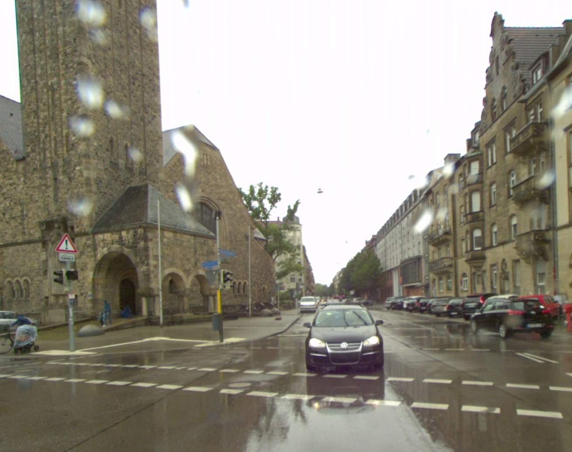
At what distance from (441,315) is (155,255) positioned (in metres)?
21.8

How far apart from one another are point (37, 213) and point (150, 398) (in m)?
31.0

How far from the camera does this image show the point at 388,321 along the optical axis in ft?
84.9

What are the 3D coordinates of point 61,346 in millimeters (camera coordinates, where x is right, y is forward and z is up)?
(-10027, 18763, -5576)

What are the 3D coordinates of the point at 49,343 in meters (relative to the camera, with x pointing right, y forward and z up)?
(-11.66, 20.77, -5.98)

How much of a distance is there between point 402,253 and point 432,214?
870 inches

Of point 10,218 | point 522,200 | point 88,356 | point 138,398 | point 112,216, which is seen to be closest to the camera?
point 138,398

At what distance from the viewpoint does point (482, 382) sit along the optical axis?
22.4ft

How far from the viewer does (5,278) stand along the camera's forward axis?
114 feet

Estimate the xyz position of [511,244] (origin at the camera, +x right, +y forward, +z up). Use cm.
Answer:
(1836, 3041, -135)

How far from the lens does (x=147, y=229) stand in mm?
27708

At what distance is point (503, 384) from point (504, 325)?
7078 mm

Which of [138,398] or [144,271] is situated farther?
[144,271]

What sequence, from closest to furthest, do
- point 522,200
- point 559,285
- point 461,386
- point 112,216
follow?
point 461,386, point 559,285, point 522,200, point 112,216

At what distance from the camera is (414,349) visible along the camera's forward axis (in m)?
11.8

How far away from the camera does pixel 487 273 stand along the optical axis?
1367 inches

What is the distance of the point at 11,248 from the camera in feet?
114

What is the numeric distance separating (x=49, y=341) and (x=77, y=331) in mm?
4115

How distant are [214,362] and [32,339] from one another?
924cm

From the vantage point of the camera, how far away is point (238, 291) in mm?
46963

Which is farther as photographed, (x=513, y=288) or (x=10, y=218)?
(x=10, y=218)

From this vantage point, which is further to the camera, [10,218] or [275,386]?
[10,218]

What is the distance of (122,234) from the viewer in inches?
1131
